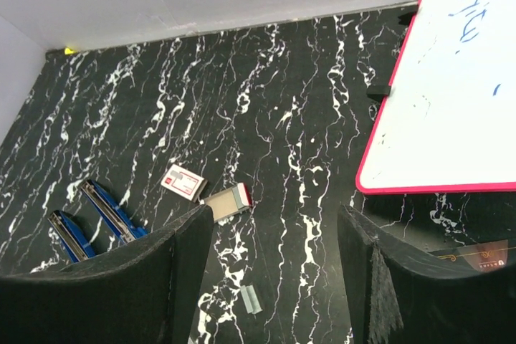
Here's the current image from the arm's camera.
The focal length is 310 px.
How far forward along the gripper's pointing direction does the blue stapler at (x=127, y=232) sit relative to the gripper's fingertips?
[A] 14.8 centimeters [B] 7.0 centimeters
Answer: A
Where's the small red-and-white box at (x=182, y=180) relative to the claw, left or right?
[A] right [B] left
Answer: B
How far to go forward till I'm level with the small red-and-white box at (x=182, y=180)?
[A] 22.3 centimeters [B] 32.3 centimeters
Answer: A
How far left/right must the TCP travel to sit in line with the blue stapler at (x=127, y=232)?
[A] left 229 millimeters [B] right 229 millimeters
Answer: A
